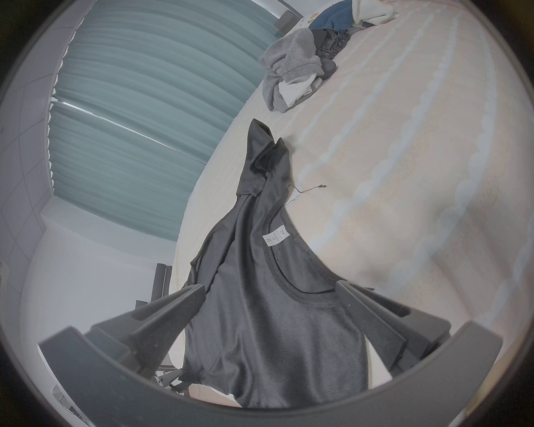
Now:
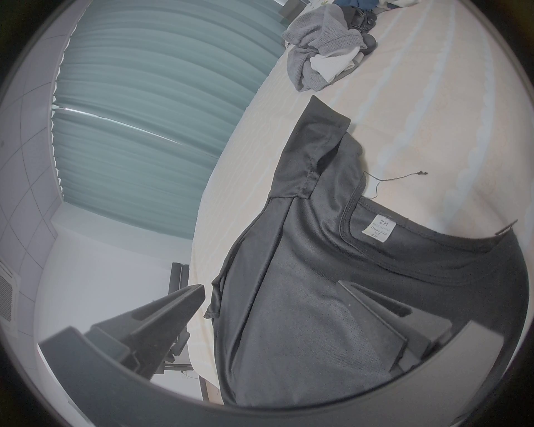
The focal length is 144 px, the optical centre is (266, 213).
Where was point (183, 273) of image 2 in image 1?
[167, 274]
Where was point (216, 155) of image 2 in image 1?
[203, 161]
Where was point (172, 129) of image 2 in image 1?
[164, 132]
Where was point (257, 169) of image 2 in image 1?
[230, 179]
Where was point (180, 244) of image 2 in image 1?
[165, 246]
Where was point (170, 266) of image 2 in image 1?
[154, 266]
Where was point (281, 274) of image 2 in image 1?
[233, 263]
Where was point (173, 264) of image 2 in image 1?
[158, 265]
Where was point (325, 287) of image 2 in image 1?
[255, 271]
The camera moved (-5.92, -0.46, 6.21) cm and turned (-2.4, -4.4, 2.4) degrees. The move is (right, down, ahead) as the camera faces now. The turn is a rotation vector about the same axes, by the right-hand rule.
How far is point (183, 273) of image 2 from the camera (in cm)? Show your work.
Match in image 1: (167, 274)
Lens distortion: too large to triangulate
Depth ≈ 200.0 cm
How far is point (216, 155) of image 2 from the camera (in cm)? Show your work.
Match in image 1: (203, 161)
Lens distortion: small
Without the rotation = (203, 161) rotated by (2.4, 4.4, -2.4) degrees = (213, 158)
Shift in x = 213 - 216 = -3 px, too small to triangulate
Depth ≈ 146.8 cm
